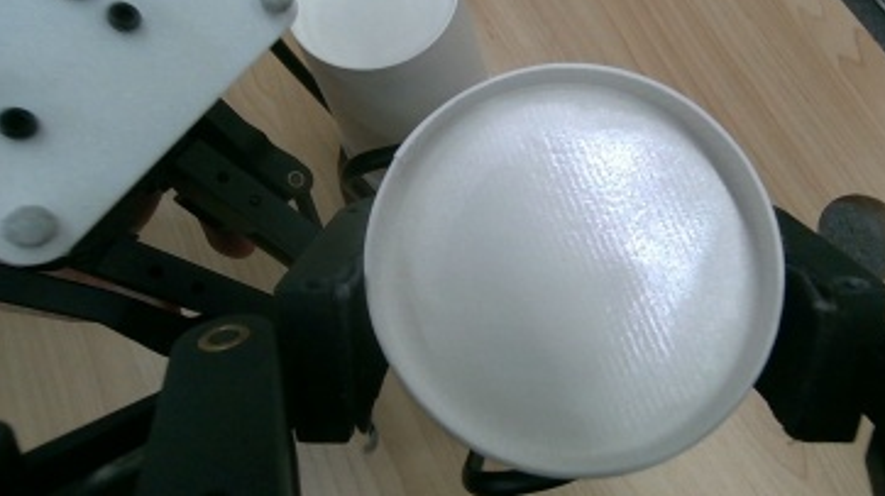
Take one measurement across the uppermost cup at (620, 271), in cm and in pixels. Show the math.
Physical size ~ 5.7 cm
Edges: (365, 271), (783, 271)
Size in the image = 783 - 365 = 418 px
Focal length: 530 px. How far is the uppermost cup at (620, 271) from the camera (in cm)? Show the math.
Depth = focal length * physical size / size in the image = 530 * 5.7 / 418 = 7.2 cm
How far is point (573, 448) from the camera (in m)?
0.068
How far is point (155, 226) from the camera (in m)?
0.297
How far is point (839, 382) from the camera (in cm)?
7.2
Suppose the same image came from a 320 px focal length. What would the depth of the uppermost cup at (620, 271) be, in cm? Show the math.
Depth = focal length * physical size / size in the image = 320 * 5.7 / 418 = 4.4 cm
